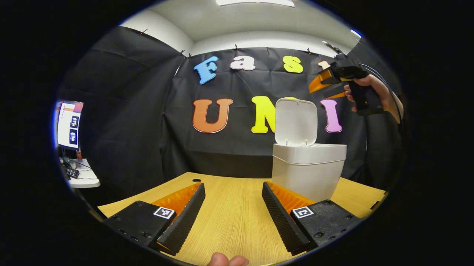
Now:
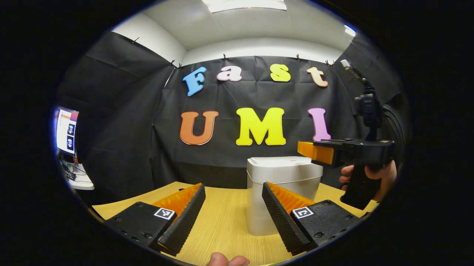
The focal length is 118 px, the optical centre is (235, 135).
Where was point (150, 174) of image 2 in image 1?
[161, 165]
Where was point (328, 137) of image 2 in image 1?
[339, 128]
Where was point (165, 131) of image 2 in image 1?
[177, 119]
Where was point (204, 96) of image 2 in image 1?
[217, 85]
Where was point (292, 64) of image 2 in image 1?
[304, 57]
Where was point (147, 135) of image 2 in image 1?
[158, 124]
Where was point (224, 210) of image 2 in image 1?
[245, 199]
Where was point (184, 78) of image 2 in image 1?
[195, 67]
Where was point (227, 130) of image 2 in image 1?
[242, 118]
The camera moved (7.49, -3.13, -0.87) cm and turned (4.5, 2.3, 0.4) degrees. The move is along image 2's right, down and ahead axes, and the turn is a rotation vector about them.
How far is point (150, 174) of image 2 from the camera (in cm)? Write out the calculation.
In image 1: (161, 165)
Lens distortion: too large to triangulate
Estimated depth ≈ 70.9 cm
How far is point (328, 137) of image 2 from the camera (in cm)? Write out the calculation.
In image 1: (339, 128)
Lens distortion: too large to triangulate
Estimated depth ≈ 67.9 cm
